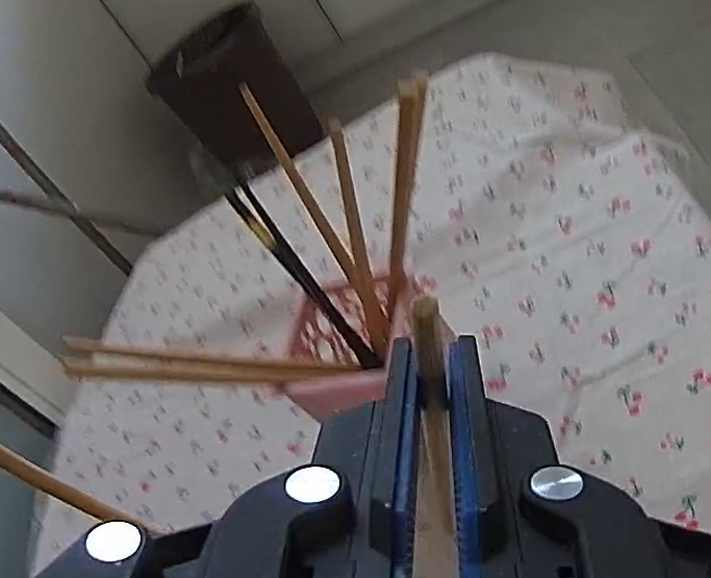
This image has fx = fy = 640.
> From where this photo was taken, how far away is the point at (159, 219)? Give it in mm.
approximately 1170 millimetres
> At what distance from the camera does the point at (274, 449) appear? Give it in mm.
approximately 458 millimetres
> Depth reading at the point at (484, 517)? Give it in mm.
approximately 72 millimetres
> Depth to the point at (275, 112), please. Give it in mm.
approximately 1145 millimetres
